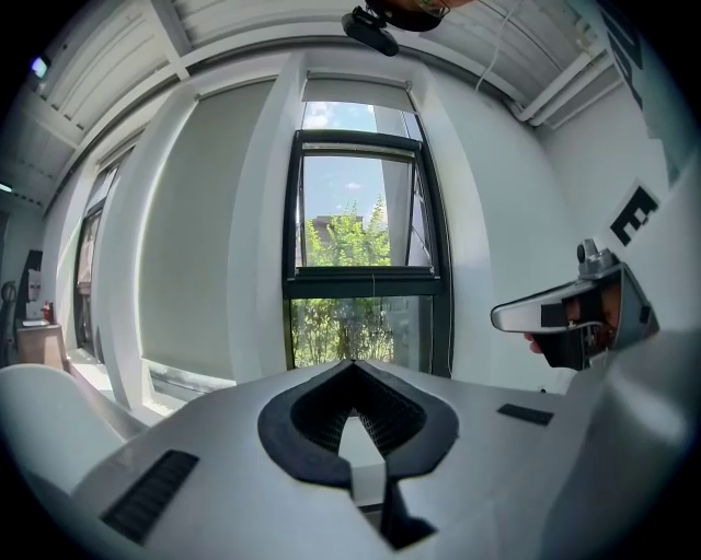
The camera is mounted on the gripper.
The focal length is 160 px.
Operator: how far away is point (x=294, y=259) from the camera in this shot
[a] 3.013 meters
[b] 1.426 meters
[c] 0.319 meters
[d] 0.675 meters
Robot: [d]
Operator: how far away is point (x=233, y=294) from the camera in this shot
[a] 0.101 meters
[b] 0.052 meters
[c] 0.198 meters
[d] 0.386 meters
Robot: [d]
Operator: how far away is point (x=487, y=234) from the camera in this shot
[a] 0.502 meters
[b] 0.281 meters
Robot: [a]
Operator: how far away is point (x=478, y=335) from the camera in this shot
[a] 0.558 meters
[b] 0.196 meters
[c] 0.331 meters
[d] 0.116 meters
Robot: [a]
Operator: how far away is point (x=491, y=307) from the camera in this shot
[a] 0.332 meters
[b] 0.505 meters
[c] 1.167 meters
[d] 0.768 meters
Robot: [b]
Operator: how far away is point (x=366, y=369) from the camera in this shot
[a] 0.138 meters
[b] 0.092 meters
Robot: [b]
